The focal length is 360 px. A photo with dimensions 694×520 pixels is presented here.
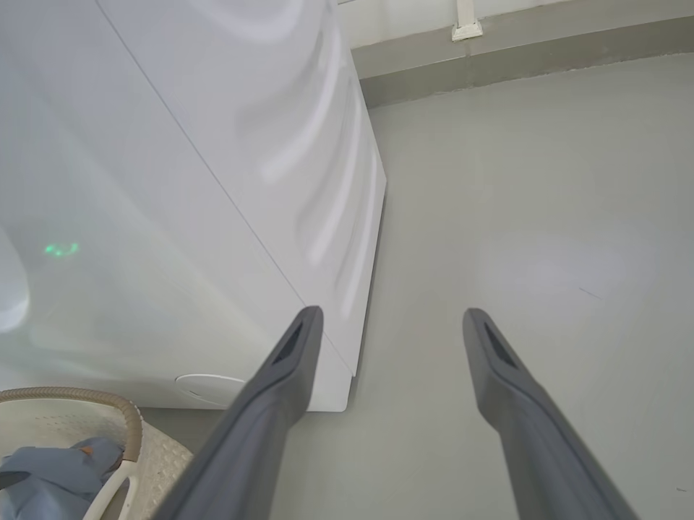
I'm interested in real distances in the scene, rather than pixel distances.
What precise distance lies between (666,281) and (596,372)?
0.473ft

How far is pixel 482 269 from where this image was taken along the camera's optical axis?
457 mm

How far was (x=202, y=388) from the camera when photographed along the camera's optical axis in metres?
0.375

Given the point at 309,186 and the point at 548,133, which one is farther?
the point at 548,133

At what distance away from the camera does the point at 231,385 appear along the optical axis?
0.352m

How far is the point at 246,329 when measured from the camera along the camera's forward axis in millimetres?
257

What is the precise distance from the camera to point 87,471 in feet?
1.266

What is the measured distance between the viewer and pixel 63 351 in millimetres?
345

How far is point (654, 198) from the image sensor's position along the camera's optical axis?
43.1 cm

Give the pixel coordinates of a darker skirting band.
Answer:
(570, 50)

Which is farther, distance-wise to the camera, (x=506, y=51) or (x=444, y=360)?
(x=506, y=51)

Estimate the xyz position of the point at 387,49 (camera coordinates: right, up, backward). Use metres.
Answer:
(0.101, 0.530, -0.875)

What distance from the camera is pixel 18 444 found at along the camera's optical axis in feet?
1.464

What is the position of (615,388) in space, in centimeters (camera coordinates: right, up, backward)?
(25.9, -12.5, -31.4)

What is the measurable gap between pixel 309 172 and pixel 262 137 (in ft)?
0.248

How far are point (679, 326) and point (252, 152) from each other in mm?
439

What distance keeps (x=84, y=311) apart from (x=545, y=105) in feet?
2.501

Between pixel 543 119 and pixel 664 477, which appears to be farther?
pixel 543 119
